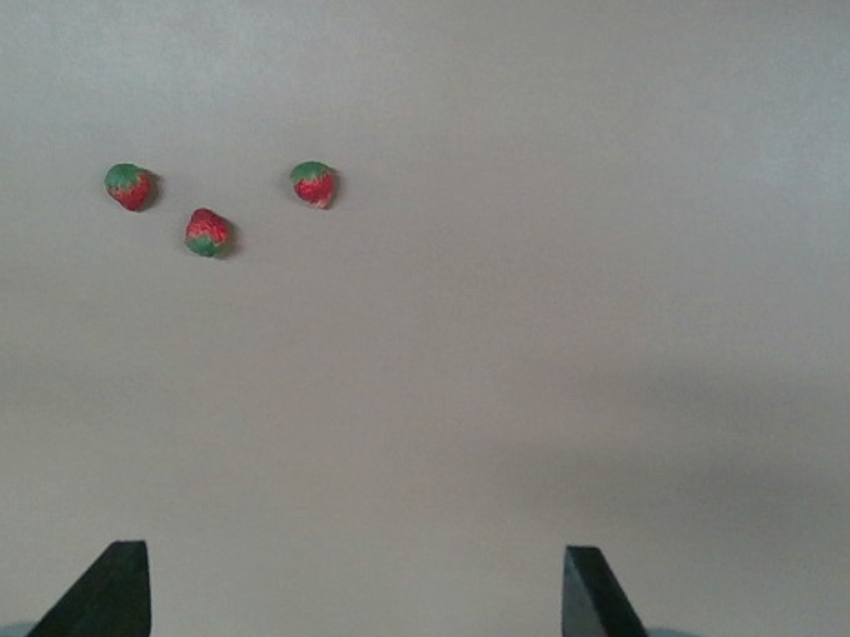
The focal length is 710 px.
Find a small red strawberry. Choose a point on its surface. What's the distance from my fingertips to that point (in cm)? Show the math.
Where the fingertips would meet: pixel (364, 561), depth ≈ 16.4 cm
Small red strawberry: pixel (128, 182), depth ≈ 53.7 cm
Ahead = object depth - fingertip depth = 53.7 - 16.4 = 37.3 cm
Right of the fingertips ≈ -20.5 cm
Down from the fingertips ≈ -15.3 cm
Distance = √(ahead² + right² + down²) = √(37.3² + (-20.5)² + (-15.3)²) = 45.2 cm
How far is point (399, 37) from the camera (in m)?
0.53
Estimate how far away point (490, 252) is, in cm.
55.6
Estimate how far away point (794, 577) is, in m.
0.59
